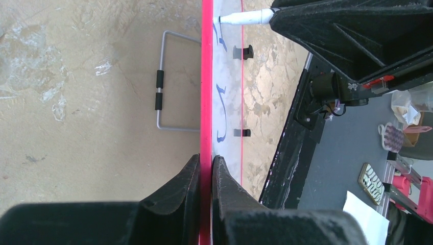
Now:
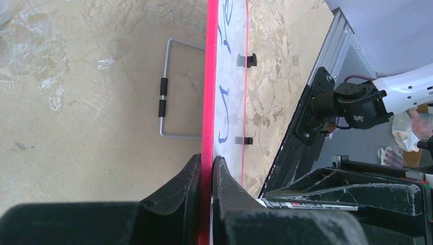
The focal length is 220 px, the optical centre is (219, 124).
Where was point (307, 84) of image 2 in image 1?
[304, 69]
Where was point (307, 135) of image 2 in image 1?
[308, 119]
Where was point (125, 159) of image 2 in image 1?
[133, 161]
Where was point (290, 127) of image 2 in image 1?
[291, 113]
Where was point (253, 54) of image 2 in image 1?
[249, 46]
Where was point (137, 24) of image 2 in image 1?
[129, 26]
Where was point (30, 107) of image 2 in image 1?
[35, 120]
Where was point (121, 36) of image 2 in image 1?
[115, 39]
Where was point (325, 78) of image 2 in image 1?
[322, 61]
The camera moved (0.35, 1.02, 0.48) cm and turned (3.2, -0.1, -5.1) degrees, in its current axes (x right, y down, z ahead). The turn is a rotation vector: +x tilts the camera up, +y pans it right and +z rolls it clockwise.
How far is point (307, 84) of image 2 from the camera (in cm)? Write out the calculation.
Same point in image 1: (304, 69)
Lens distortion: small
With the camera's turn undone = (304, 69) rotated by (-3.2, 0.1, 5.1) degrees = (307, 90)
Disparity in y = 90 - 84 = 6 px, too small to triangulate
Depth by eye ≈ 52.7 cm
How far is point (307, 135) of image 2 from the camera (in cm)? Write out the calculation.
Same point in image 1: (308, 119)
Lens distortion: small
With the camera's turn undone = (308, 119) rotated by (-3.2, 0.1, 5.1) degrees = (308, 139)
Disparity in y = 139 - 135 = 4 px, too small to triangulate
Depth by eye ≈ 51.3 cm
